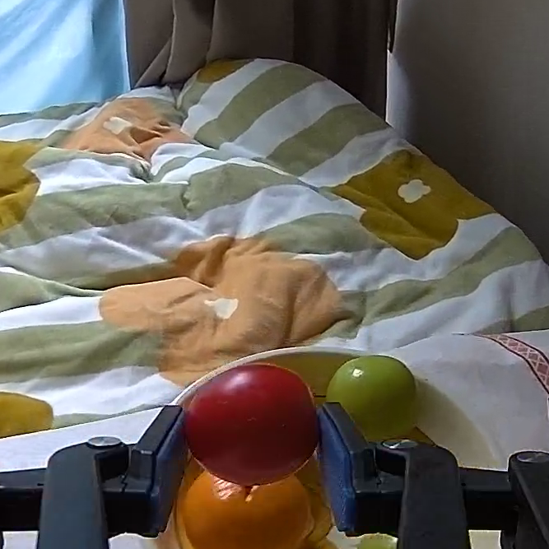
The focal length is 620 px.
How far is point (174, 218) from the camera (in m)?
0.838
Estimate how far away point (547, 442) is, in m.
0.359
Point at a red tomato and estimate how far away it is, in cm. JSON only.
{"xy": [252, 424], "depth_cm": 14.0}
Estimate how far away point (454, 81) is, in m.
1.190
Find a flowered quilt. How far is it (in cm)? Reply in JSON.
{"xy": [5, 276], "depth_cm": 76.4}
